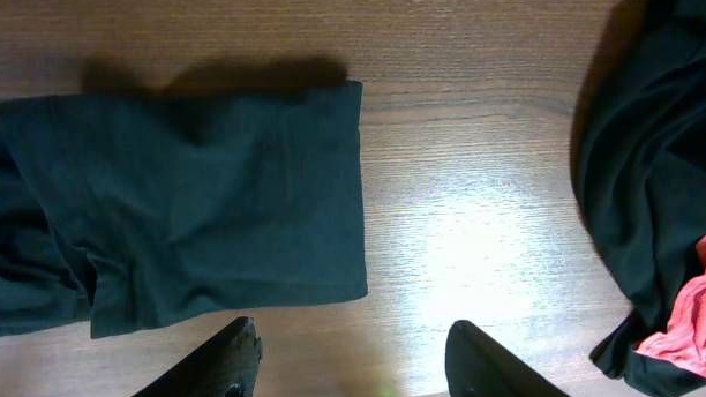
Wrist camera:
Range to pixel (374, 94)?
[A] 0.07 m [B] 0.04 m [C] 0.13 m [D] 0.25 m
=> D
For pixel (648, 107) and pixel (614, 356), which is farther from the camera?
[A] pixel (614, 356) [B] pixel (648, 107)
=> A
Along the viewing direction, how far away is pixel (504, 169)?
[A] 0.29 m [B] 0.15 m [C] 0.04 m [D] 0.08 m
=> A
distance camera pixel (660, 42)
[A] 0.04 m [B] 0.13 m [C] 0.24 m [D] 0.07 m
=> C
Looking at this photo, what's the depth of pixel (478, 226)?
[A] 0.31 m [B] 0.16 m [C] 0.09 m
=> A
